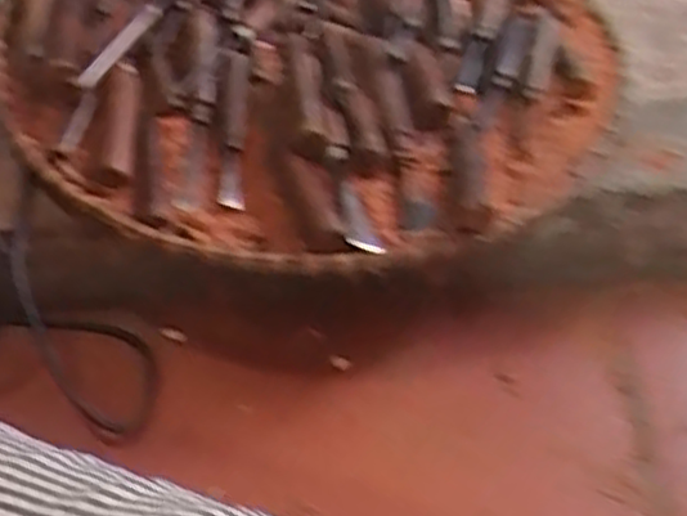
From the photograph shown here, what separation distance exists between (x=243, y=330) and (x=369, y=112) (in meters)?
0.188

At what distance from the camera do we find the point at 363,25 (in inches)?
29.40

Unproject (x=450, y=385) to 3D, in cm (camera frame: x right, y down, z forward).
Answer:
(8.2, 9.9, 67.4)

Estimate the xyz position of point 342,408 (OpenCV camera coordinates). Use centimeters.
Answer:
(-0.1, 11.5, 65.7)

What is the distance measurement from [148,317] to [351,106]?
224 millimetres

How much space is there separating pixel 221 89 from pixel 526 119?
23.2 cm

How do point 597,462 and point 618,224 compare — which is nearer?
point 597,462

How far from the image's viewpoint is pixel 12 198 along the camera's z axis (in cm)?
64.0

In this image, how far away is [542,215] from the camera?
0.652 metres

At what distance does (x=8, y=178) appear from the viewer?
2.136 ft

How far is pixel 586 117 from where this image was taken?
0.704m

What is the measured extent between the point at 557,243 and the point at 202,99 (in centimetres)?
30.2

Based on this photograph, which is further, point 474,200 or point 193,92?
point 193,92

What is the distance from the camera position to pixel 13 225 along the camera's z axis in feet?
2.043

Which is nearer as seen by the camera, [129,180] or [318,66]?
[129,180]

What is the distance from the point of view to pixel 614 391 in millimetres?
687

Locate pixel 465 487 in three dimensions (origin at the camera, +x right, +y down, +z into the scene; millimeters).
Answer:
(88, 167, 631)

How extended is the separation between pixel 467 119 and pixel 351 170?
0.100 metres

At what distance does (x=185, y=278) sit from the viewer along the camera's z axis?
2.191 feet

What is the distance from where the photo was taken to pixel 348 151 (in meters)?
0.642

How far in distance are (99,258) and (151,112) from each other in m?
0.117
